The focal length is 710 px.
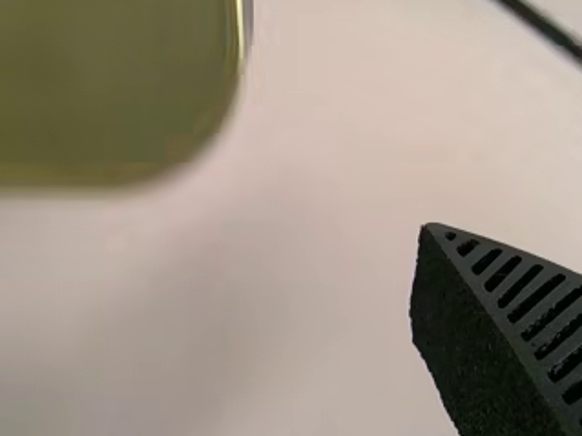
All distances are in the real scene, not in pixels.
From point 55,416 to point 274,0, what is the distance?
0.823ft

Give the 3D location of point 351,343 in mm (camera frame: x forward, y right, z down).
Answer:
(266, 22, 47)

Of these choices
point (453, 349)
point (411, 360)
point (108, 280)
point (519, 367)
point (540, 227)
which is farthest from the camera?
point (540, 227)

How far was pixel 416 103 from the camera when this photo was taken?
368 millimetres

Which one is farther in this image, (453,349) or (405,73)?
(405,73)

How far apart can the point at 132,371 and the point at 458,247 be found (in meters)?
0.143

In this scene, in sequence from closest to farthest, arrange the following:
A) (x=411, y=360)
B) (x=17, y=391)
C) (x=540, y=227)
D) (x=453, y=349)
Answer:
(x=453, y=349) < (x=17, y=391) < (x=411, y=360) < (x=540, y=227)

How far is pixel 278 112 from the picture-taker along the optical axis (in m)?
0.329

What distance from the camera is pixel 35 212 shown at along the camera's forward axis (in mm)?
251

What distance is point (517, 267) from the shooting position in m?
0.111

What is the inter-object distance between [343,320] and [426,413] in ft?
0.145

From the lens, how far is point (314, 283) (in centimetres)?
27.7

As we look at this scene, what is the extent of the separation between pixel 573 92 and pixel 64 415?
0.342 m

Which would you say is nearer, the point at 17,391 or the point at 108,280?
the point at 17,391

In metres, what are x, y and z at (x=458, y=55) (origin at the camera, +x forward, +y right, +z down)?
(0.407, 0.092, -0.090)

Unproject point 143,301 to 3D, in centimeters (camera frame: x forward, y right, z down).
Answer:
(24.6, -5.2, 2.9)

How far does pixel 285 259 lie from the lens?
279 mm

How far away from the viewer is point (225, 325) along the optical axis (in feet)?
0.825

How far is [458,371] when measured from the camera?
0.114 metres

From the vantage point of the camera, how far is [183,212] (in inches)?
10.83

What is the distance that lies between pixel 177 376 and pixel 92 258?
53 millimetres

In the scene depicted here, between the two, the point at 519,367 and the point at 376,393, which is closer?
the point at 519,367

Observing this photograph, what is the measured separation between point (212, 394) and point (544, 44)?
32.1 cm
